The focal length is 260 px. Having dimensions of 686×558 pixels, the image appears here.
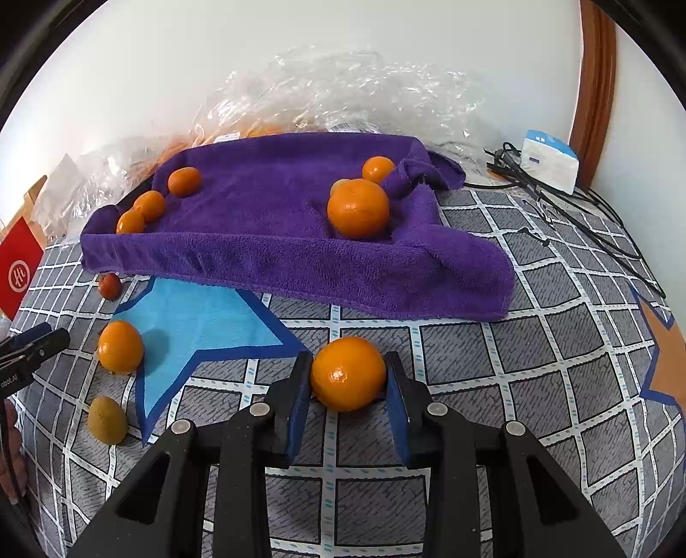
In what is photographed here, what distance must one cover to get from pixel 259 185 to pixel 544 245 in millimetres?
270

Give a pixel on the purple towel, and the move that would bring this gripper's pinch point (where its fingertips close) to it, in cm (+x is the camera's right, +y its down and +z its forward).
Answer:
(275, 241), offset (-3.9, -6.3, 0.4)

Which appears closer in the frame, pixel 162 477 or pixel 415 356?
pixel 162 477

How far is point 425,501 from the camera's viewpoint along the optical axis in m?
0.080

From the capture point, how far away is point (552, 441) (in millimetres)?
85

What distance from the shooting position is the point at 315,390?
0.101 meters

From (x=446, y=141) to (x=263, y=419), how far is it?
0.382m

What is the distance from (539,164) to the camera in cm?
26.0

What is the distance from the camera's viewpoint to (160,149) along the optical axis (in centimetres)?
29.7

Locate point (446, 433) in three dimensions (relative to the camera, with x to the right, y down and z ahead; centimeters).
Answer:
(2.8, 4.0, 6.4)

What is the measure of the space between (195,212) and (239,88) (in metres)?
0.246

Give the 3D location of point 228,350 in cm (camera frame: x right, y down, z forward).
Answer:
(-6.6, 3.2, 13.3)

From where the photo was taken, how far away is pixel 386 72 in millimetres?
270

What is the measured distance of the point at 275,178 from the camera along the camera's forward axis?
0.832 ft

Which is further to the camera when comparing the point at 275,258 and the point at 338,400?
the point at 275,258

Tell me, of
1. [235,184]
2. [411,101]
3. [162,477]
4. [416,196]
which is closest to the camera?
[162,477]

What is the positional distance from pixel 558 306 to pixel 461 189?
0.527 ft

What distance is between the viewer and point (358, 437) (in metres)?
0.101

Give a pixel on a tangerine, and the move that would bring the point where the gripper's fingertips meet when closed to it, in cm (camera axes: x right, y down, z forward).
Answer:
(348, 372), offset (-0.1, -0.6, -3.2)
